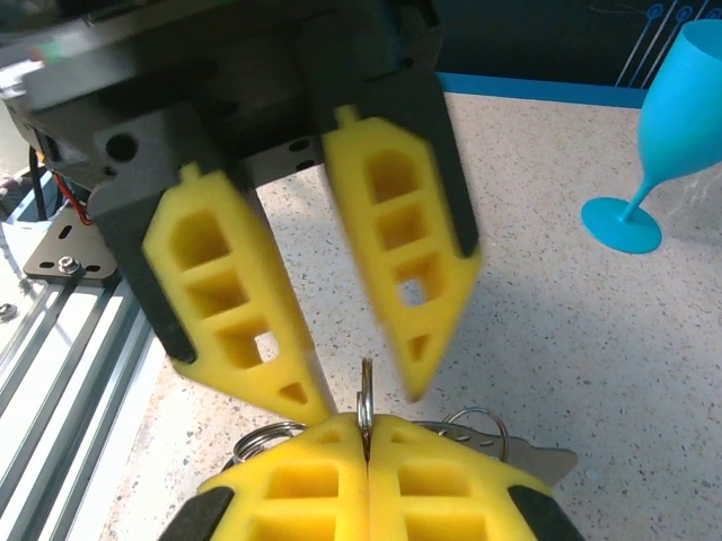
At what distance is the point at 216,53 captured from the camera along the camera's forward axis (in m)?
0.08

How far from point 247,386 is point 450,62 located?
618mm

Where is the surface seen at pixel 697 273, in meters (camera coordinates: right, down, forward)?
(0.295, -0.001, 0.385)

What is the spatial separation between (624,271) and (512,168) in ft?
0.50

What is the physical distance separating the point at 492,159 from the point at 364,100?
0.42 m

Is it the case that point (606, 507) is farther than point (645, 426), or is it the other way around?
point (645, 426)

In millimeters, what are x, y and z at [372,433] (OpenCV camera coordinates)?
(2, 29, 80)

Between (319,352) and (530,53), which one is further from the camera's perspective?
(530,53)

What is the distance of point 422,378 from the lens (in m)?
0.10

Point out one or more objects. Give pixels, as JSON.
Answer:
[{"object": "keyring", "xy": [364, 389]}]

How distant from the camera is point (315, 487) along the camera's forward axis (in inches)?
2.85

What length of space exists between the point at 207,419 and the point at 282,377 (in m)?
0.21

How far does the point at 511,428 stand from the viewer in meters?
0.28

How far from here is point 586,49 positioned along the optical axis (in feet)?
1.91

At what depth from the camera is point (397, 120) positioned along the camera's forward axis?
0.292ft

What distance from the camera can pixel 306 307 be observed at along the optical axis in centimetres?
33.5

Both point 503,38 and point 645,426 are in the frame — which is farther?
point 503,38

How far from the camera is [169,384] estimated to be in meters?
0.29
